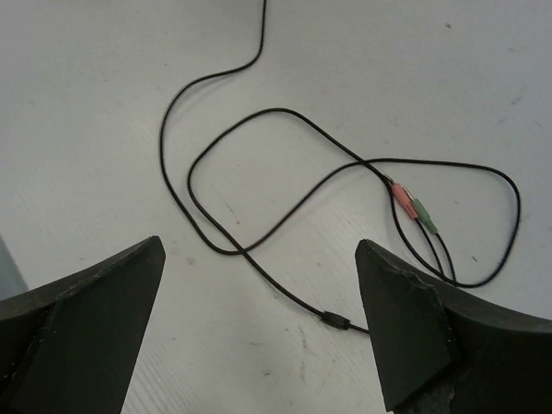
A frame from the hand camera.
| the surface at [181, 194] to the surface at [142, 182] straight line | 3.4 cm |
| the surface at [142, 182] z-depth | 30.1 cm |
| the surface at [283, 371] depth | 25.9 cm |
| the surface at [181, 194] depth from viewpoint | 30.0 cm |
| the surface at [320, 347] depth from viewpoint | 26.7 cm |
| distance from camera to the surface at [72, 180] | 29.6 cm |
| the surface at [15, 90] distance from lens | 32.1 cm |
